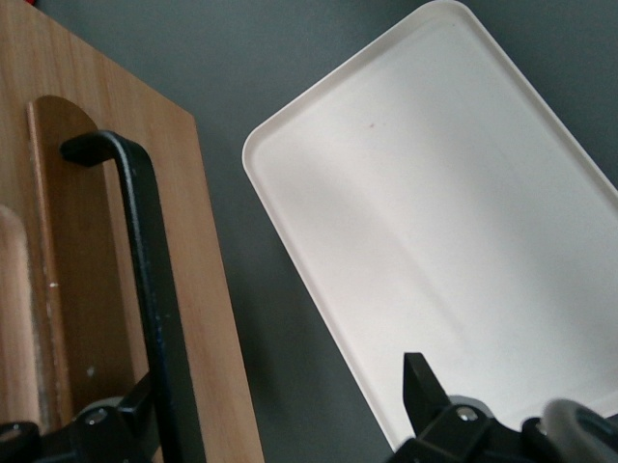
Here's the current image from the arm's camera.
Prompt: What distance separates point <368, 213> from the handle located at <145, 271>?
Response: approx. 10.6 inches

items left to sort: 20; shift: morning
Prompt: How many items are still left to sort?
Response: 20 items

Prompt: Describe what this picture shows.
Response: A white tray lies on a dark grey surface beside a wooden object with a black bent bar, with parts of a black gripper along the bottom edge.

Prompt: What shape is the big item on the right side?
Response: It is a rectangle with rounded corners.

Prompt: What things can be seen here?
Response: A white tray, a wooden object with slots, a black bent bar and black gripper parts are in view.

